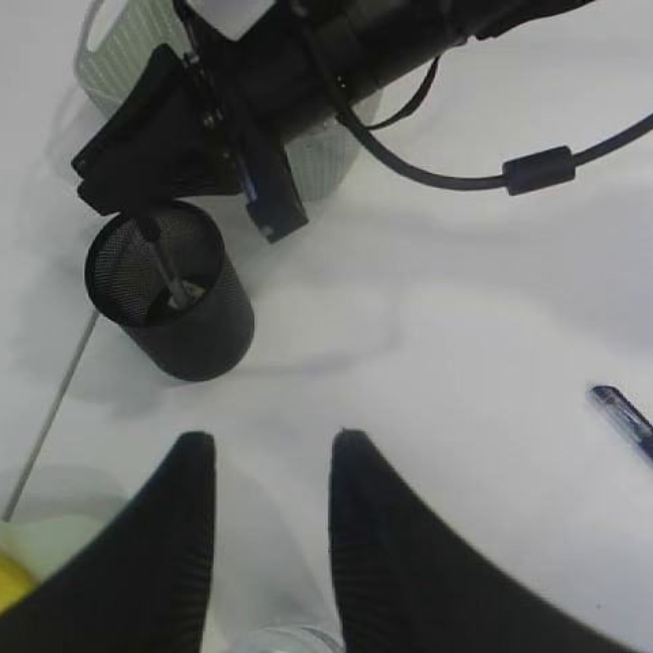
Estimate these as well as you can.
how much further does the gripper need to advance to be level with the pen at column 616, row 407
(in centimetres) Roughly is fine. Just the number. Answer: 25
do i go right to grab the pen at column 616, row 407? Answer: Yes.
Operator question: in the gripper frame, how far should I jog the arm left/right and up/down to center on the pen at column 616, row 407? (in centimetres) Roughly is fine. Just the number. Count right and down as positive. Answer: (21, 13)
